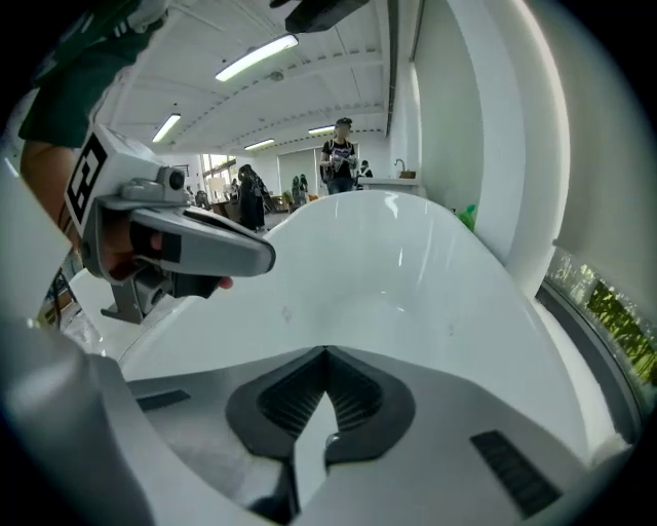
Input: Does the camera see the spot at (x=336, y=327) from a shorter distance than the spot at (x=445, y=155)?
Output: Yes
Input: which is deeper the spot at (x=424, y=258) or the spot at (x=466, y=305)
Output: spot at (x=424, y=258)
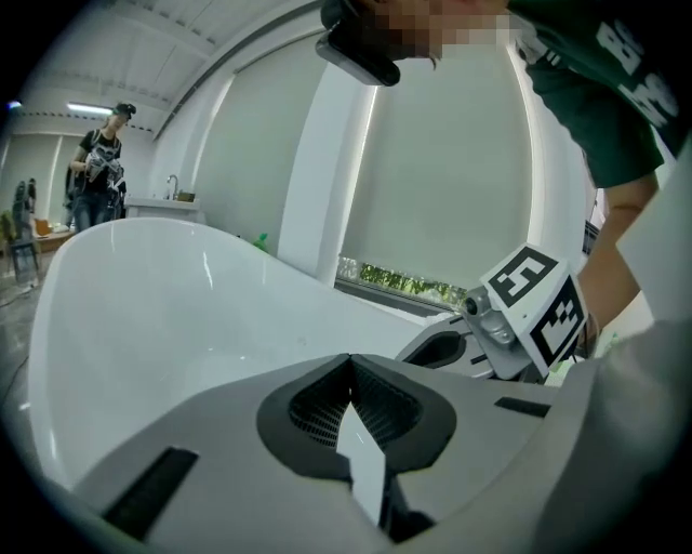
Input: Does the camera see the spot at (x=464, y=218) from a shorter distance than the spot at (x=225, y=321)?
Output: Yes
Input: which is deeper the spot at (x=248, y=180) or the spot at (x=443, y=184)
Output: spot at (x=248, y=180)
